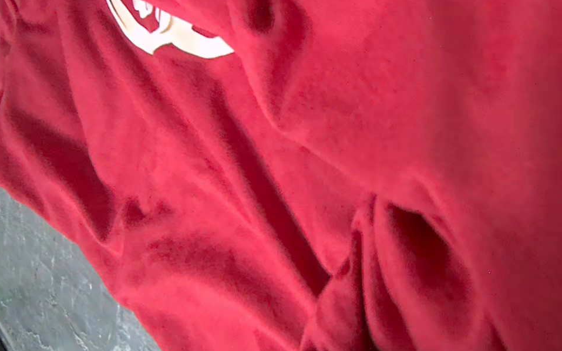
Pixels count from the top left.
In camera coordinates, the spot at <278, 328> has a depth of 134 mm.
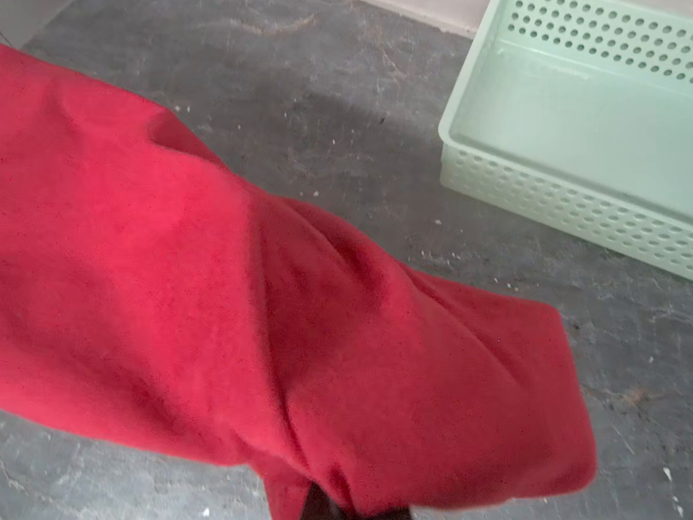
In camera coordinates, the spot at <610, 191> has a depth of 427 mm.
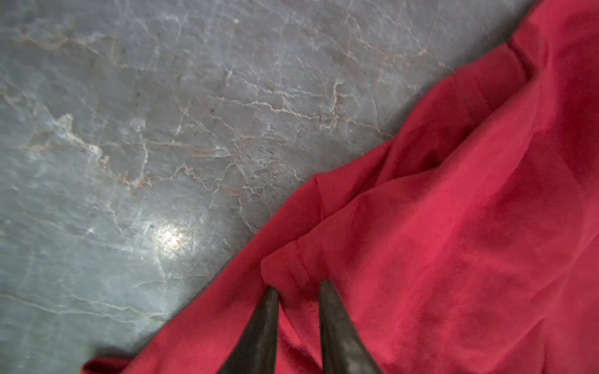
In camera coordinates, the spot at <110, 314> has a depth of 93 mm.
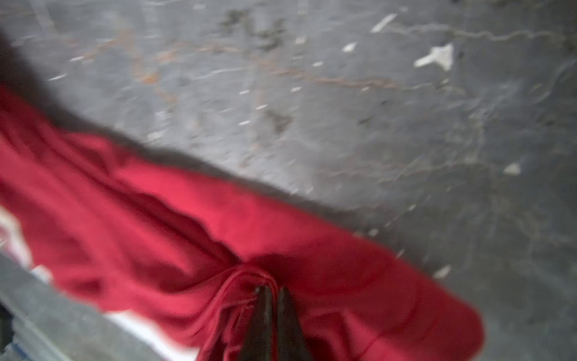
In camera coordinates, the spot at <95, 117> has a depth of 129 mm.
